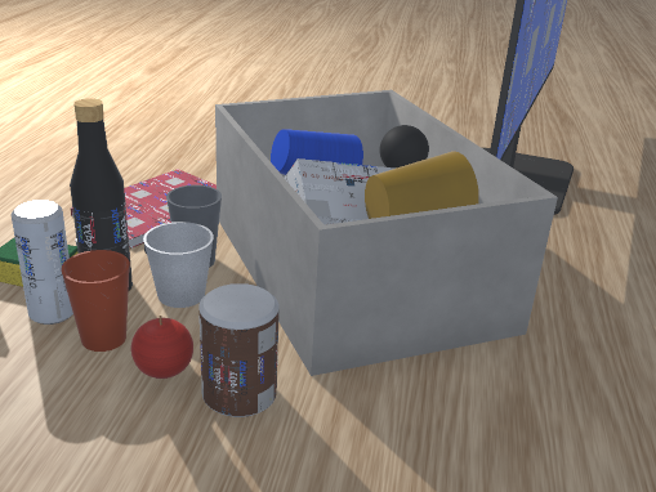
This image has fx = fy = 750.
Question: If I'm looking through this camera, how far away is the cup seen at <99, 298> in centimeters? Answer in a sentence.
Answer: The estimated depth of the cup seen at <99, 298> from the camera is 74.8 cm.

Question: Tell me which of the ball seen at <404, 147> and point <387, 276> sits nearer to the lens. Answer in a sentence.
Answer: Of the ball seen at <404, 147> and point <387, 276>, the one in front from the camera's view is point <387, 276>.

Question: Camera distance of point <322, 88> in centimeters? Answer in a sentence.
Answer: Point <322, 88> lies at roughly 167.0 cm from the camera.

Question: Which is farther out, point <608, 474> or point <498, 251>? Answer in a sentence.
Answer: Out of point <608, 474> and point <498, 251>, the one further from the camera is point <498, 251>.

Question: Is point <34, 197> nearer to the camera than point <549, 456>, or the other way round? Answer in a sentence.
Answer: For point <549, 456> versus point <34, 197>, closer to the camera is point <549, 456>.

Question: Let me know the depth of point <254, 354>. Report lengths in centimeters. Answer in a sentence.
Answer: In this image, the depth of point <254, 354> is roughly 67.7 cm.

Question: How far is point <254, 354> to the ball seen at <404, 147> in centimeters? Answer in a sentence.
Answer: Going straight from point <254, 354> to the ball seen at <404, 147> covers 36.1 cm.

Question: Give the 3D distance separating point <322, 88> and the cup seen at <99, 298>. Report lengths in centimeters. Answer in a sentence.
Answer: The segment joining point <322, 88> and the cup seen at <99, 298> has a length of 102.8 cm.

